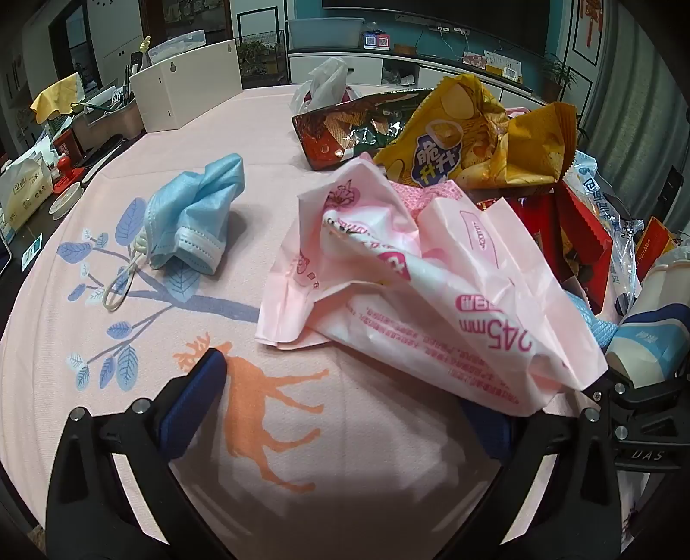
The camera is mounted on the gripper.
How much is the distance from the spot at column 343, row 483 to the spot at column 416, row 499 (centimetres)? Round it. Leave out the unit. 3
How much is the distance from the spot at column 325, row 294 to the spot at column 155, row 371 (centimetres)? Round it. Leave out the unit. 11
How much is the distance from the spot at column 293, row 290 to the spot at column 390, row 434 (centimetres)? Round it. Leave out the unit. 8
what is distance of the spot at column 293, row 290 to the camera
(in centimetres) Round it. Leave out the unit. 13
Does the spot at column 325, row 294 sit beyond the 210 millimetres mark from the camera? No.
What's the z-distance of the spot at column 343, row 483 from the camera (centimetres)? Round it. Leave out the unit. 9
